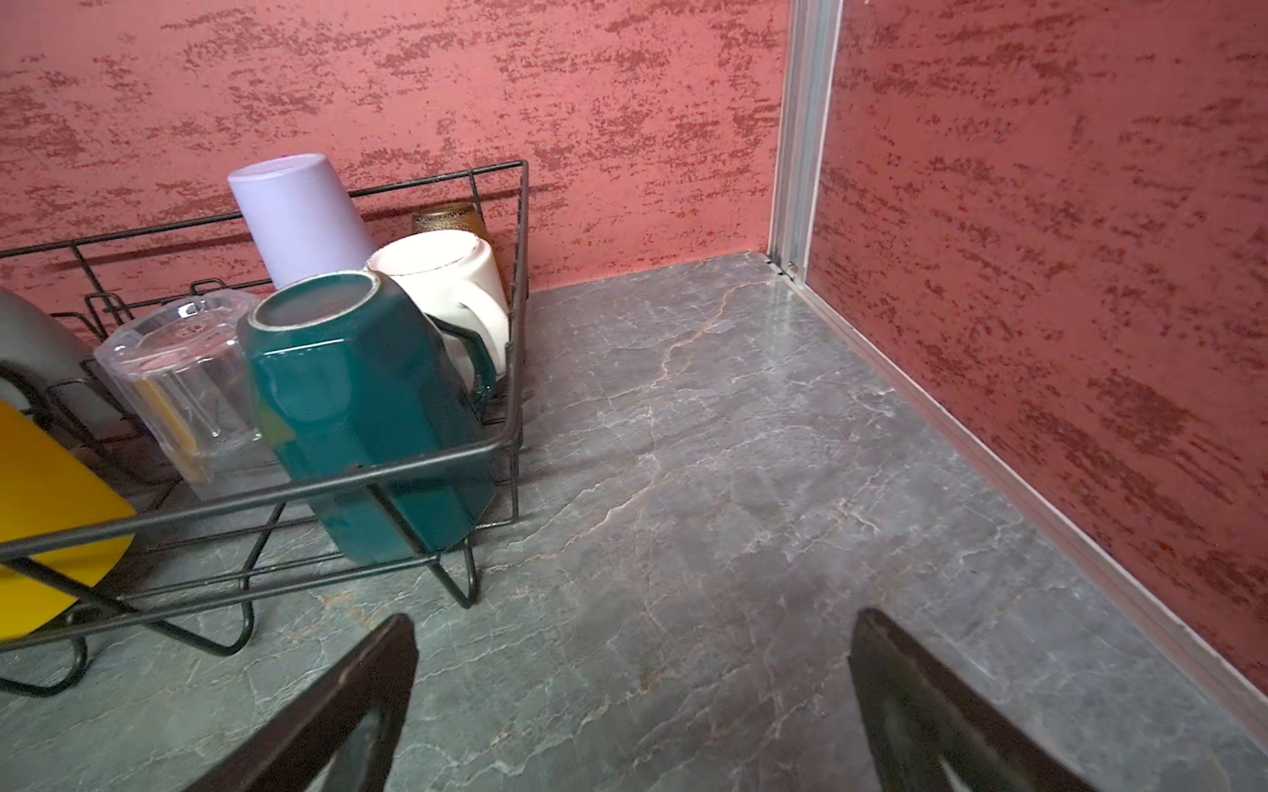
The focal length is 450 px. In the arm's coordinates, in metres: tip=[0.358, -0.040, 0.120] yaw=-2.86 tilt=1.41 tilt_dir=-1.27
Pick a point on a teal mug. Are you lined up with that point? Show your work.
Teal mug: pixel (364, 411)
Going straight down, the gripper lands: below the picture
Error right in the picture: about -0.097 m
Error up in the picture: about 0.083 m
Picture right, in the arm's axes = (cos(yaw), sin(yaw)) = (cos(-2.86), sin(-2.86)) = (-0.961, -0.278)
Picture up, in the arm's axes = (-sin(yaw), cos(yaw)) = (0.278, -0.961)
Move = error right * picture right + error up * picture up = -0.097 * (-0.961, -0.278) + 0.083 * (0.278, -0.961) = (0.116, -0.053) m
Goal = tip + move = (0.358, -0.040) + (0.116, -0.053) = (0.474, -0.093) m
Length of the move = sqrt(0.116^2 + (-0.053)^2) = 0.128 m
Lined up (within 0.02 m)? 0.128 >= 0.02, so no
